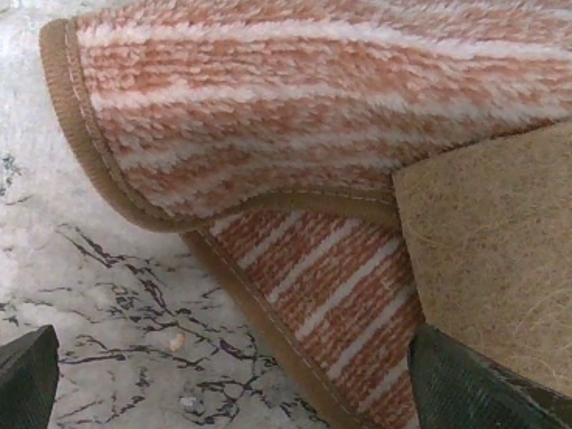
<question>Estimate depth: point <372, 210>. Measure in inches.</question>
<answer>That's 7 in.</answer>
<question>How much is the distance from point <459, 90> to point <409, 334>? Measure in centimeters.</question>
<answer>6 cm</answer>
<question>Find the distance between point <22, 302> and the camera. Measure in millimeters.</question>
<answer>Somewhere near 176 mm.</answer>
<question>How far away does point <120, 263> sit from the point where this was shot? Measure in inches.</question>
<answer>That's 7 in.</answer>
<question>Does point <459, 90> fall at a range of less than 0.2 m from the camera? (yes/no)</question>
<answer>Yes.</answer>
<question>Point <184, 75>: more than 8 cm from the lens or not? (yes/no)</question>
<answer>Yes.</answer>
